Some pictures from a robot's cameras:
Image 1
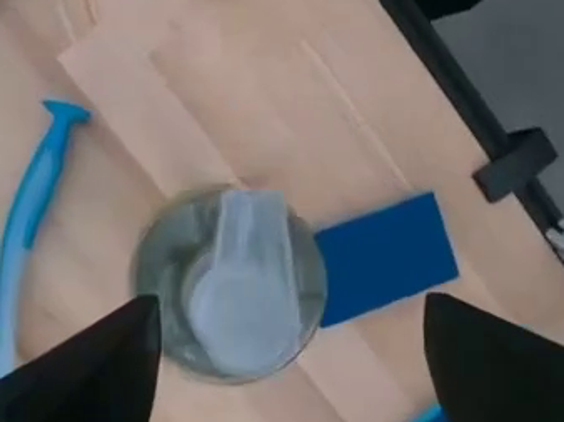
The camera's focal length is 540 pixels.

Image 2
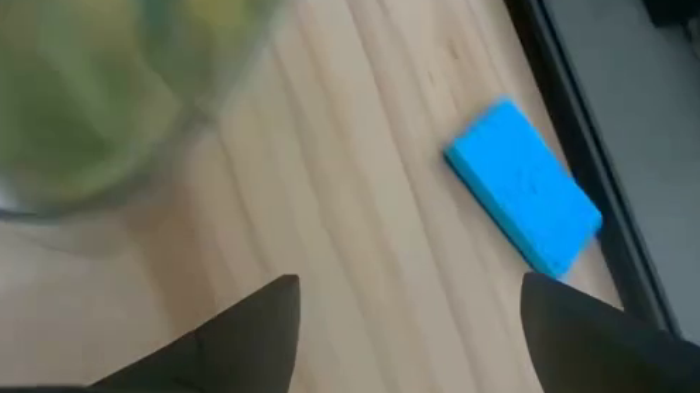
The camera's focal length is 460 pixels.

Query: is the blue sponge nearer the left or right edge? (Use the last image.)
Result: right
